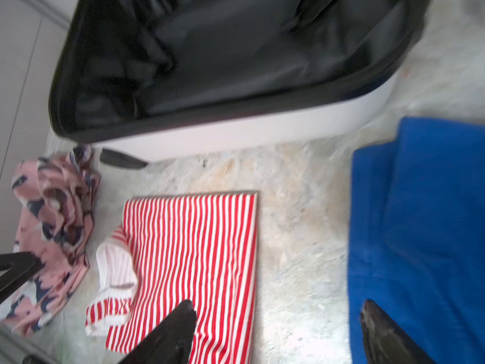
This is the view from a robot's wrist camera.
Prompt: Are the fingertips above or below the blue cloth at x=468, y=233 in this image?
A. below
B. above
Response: A

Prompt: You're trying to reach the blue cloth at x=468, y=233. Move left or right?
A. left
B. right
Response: B

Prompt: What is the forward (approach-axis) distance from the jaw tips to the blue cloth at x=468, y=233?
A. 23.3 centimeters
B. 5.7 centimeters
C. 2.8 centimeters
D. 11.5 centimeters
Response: B

